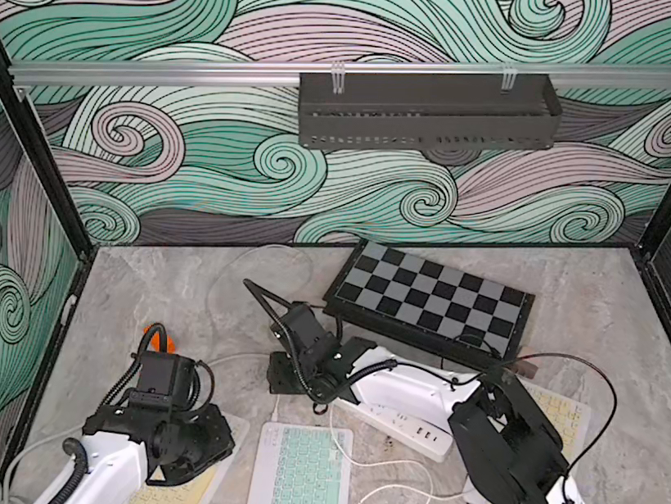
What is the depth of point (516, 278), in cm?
119.0
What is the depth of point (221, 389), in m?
1.026
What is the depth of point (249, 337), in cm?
109.8
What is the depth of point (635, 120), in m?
1.067
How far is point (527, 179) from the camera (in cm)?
117.1
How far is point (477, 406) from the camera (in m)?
0.640
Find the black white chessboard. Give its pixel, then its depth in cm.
(380, 286), 112.1 cm
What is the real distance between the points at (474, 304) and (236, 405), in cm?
46.2
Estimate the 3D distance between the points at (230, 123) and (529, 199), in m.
0.611
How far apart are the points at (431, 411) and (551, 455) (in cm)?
13.3
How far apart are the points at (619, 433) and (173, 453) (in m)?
0.712
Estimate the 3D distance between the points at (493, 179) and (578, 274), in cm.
26.0
